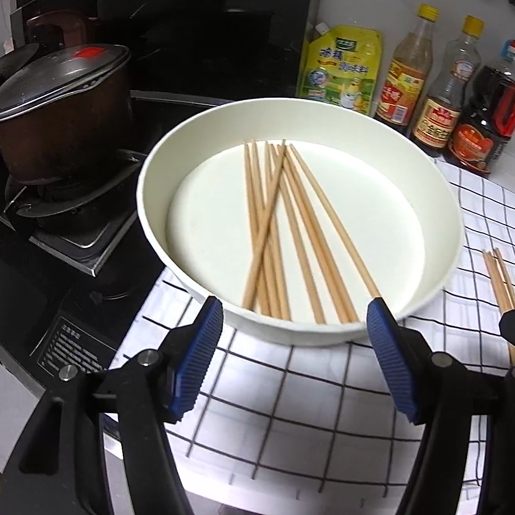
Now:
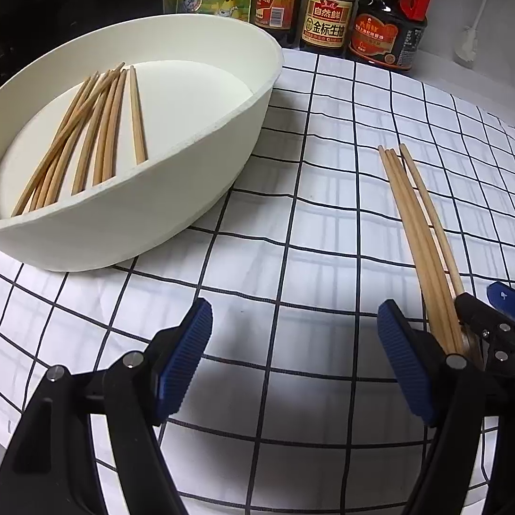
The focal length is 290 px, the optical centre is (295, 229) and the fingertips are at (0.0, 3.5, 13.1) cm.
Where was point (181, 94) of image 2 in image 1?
[355, 192]
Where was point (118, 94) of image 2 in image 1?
[298, 177]
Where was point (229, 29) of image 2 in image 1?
[393, 142]
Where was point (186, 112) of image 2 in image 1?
[368, 214]
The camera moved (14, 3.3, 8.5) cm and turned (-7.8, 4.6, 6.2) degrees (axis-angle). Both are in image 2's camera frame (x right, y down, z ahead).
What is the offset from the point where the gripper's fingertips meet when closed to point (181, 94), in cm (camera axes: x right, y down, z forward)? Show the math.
Match in image 1: (355, 192)
Lens distortion: too large to triangulate
Depth by eye ≈ 23.4 cm
Right of the camera ≈ -10.6 cm
Down from the camera ≈ -12.5 cm
Offset = (right, down, depth) - fingertips = (-10.6, -12.5, 23.4) - (0.0, 3.5, 13.1) = (-10.6, -16.0, 10.3) cm
Between the fingers? no
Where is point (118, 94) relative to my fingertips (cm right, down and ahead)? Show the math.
Match in image 1: (298, 177)
Lens distortion: too large to triangulate
Depth by eye ≈ 21.9 cm
Right of the camera ≈ -17.0 cm
Down from the camera ≈ -13.0 cm
Offset = (right, down, depth) - fingertips = (-17.0, -13.0, 21.9) - (0.0, 3.5, 13.1) = (-17.0, -16.5, 8.8) cm
Between the fingers? no
